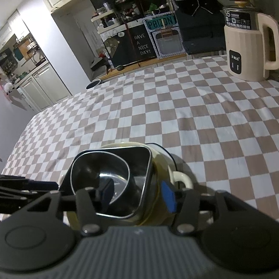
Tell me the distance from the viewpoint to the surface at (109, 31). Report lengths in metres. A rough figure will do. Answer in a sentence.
Seen from the camera, the surface at (109, 31) lies at a depth of 1.71 metres.

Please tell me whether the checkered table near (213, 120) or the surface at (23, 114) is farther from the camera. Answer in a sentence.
Of the checkered table near (213, 120) and the surface at (23, 114), the more remote from the camera is the surface at (23, 114).

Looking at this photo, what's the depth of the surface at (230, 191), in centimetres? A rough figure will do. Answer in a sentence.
The camera is separated from the surface at (230, 191) by 21 centimetres.

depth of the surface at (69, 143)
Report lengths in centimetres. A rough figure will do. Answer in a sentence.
From the lens, the surface at (69, 143) is about 46 centimetres away.

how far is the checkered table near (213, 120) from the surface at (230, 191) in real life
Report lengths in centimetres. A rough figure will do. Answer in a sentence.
Going straight from the surface at (230, 191) to the checkered table near (213, 120) covers 17 centimetres.

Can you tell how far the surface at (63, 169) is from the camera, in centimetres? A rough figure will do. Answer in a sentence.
From the viewpoint of this photo, the surface at (63, 169) is 39 centimetres away.

